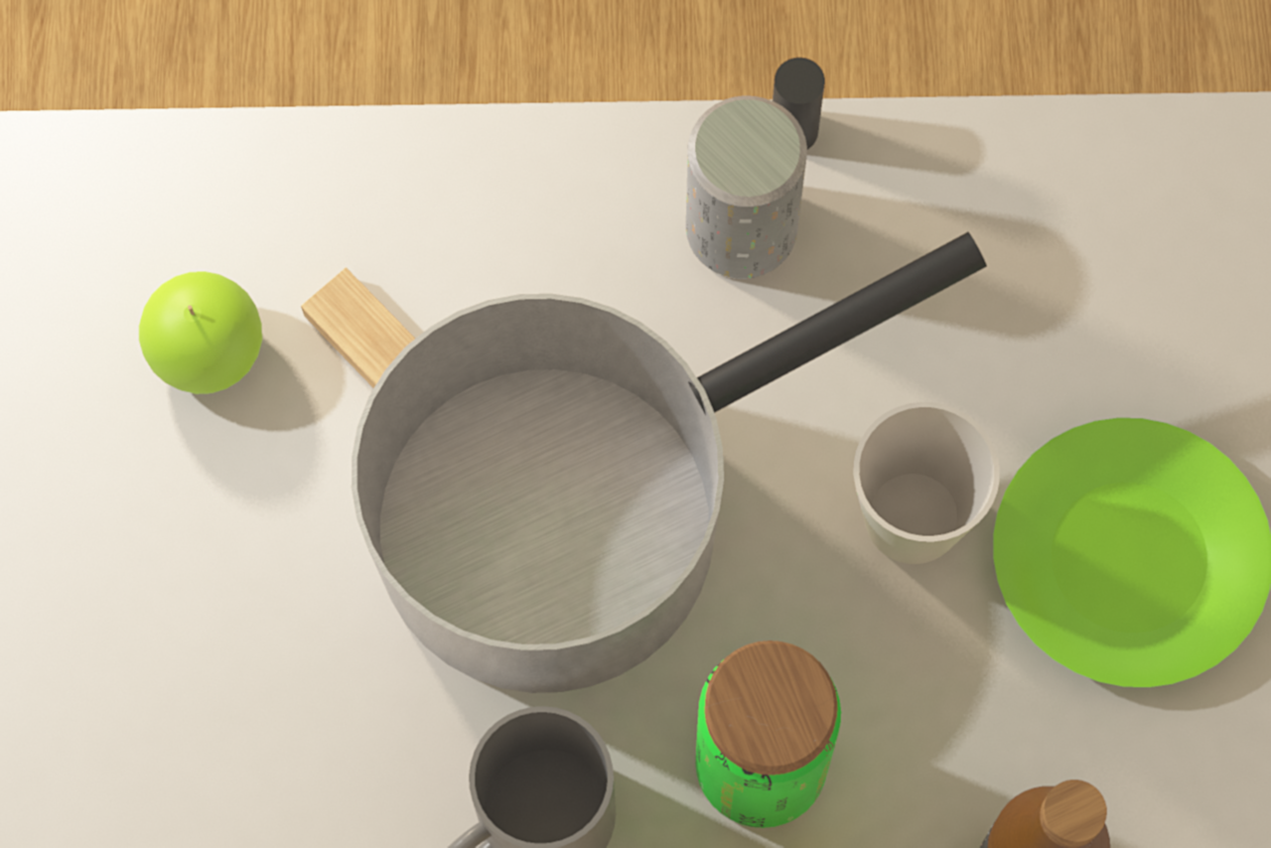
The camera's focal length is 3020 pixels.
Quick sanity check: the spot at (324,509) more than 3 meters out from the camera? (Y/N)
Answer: N.
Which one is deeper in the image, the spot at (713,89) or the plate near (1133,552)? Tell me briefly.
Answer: It would be the spot at (713,89).
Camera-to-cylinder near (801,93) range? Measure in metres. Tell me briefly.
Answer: Around 1.73 meters.
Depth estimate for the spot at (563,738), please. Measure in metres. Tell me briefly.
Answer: I'd say 1.64 meters.
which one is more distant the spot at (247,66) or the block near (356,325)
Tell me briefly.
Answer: The spot at (247,66) is the more distant one.
